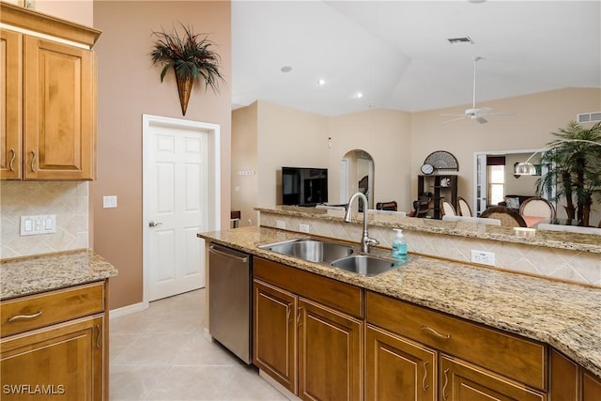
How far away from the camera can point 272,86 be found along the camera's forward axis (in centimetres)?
625

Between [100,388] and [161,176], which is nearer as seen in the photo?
[100,388]

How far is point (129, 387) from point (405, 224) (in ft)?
7.16

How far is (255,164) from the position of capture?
6.67 meters

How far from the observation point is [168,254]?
3785 mm

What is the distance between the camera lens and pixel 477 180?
7223 mm

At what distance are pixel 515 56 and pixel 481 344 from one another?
5143 millimetres

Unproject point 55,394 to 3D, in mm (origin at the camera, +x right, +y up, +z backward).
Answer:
(-1215, -966, -1563)

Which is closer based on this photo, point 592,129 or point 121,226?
point 121,226

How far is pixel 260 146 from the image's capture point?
6688 millimetres

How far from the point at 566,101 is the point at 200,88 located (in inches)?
266

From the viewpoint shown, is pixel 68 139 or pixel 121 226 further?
pixel 121 226

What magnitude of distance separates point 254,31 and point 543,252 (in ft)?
15.2

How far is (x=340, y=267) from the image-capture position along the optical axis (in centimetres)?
197

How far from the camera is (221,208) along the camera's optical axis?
4.00 meters

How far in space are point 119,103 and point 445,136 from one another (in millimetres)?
7022

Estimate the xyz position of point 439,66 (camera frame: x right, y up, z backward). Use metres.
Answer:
(2.61, 2.51, -5.89)

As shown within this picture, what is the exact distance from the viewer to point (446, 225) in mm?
1990

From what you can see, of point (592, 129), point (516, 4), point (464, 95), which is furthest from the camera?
point (464, 95)

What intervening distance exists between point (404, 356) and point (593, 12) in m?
3.85

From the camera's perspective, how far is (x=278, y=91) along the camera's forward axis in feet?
21.2

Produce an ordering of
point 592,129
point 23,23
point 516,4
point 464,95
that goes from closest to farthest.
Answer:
point 23,23, point 516,4, point 592,129, point 464,95

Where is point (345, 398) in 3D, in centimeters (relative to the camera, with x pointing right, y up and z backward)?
(23, -104, -165)
